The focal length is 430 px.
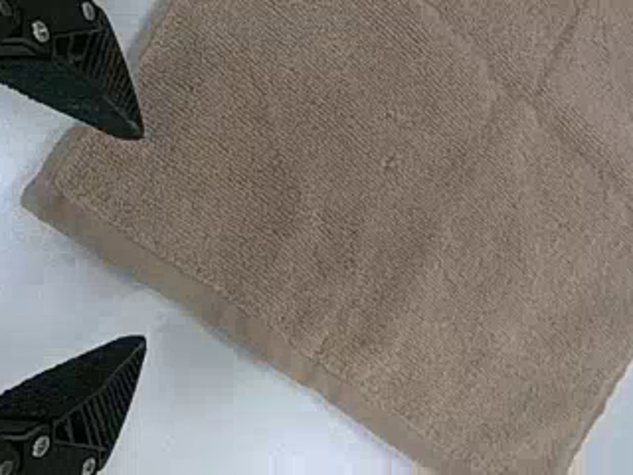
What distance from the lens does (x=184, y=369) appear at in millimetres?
204

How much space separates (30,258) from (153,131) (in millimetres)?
77

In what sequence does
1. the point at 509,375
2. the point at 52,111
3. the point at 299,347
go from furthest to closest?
1. the point at 509,375
2. the point at 299,347
3. the point at 52,111

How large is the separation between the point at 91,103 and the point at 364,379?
17.9cm

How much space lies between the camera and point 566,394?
0.26 meters

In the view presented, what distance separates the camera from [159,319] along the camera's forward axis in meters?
0.20

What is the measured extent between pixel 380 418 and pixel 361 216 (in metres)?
0.11

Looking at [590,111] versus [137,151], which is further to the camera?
[590,111]

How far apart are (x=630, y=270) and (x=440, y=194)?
0.456ft

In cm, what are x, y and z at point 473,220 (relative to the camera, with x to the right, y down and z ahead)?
(8.6, -0.9, 23.7)

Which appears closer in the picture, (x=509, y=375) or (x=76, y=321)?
(x=76, y=321)

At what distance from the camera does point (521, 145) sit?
0.790ft

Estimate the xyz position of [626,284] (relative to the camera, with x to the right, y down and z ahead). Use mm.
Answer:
(191, 29, 265)

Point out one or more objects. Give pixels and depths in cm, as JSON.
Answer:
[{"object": "towel", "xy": [380, 198], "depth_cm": 22.3}]

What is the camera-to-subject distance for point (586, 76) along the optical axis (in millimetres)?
249

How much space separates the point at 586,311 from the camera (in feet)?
0.85

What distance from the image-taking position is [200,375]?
0.675 ft

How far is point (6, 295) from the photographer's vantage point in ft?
0.60
